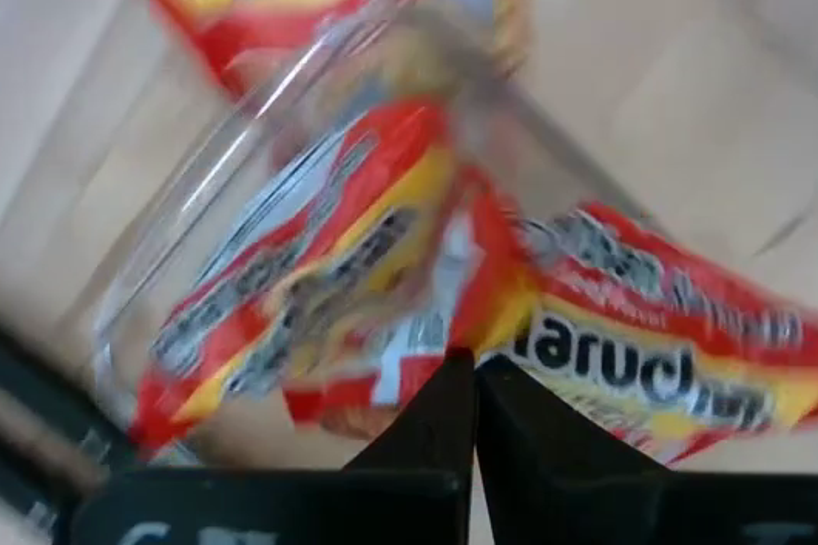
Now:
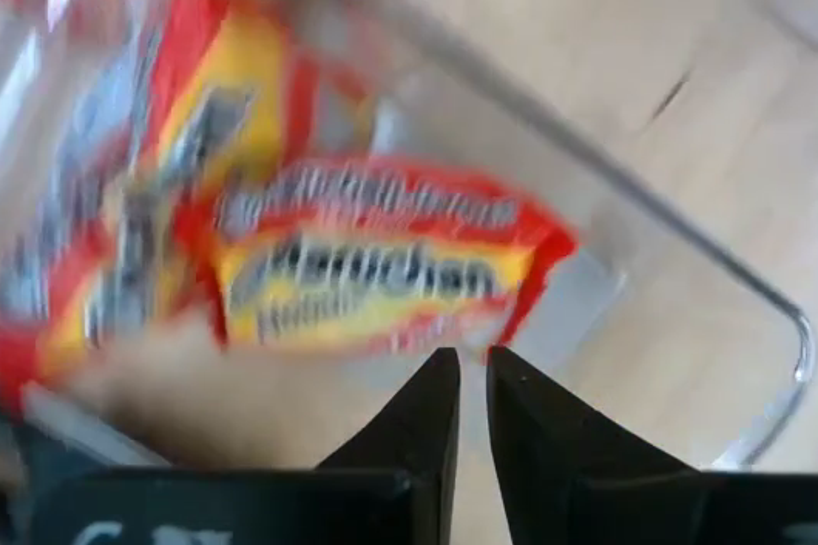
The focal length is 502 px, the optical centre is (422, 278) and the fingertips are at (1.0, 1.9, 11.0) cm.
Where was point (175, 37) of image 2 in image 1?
[373, 161]
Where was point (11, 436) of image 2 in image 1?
[106, 450]
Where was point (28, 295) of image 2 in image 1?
[184, 358]
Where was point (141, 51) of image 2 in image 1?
[336, 163]
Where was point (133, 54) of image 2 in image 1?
[325, 162]
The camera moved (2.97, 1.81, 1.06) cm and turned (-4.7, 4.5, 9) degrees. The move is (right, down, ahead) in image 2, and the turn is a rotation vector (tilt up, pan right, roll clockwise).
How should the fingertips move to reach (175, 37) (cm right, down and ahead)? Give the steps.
Match in image 1: (373, 161)
Lens distortion: small
Corrected for the turn = (373, 161) rotated by (4.7, -4.5, -9) degrees = (310, 128)
Parallax in x = 310 - 175 = 135 px
Pixels from centre = 310 - 422 = -112 px
Depth = (focal length * move right - pixels from centre * move ahead) / parallax = (502 * 2.97 - (-112) * 1.06) / 135 = (1490.94 - (-118.72)) / 135 = 1609.66 / 135 = 11.9 cm
Right of the camera ~ -6.0 cm
Down from the camera ~ -5.8 cm
From the fingertips = (right, down, depth) - fingertips = (-6.0, -5.8, 11.9) - (1.0, 1.9, 11.0) = (-7.0, -7.7, 0.9) cm
If I closed now, would that point be between the fingertips? no
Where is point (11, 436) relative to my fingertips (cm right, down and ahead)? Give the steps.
Match in image 1: (106, 450)
Lens distortion: small
Corrected for the turn = (106, 450) rotated by (4.7, -4.5, -9) degrees = (88, 464)
Parallax in x = 88 - 11 = 77 px
Pixels from centre = 88 - 422 = -334 px
Depth = (focal length * move right - pixels from centre * move ahead) / parallax = (502 * 2.97 - (-334) * 1.06) / 77 = (1490.94 - (-354.04)) / 77 = 1844.98 / 77 = 24.0 cm
Right of the camera ~ -20.0 cm
Down from the camera ~ 7.6 cm
From the fingertips = (right, down, depth) - fingertips = (-20.0, 7.6, 24.0) - (1.0, 1.9, 11.0) = (-21.0, 5.7, 13.0) cm
If I closed now, would that point be between the fingertips? no
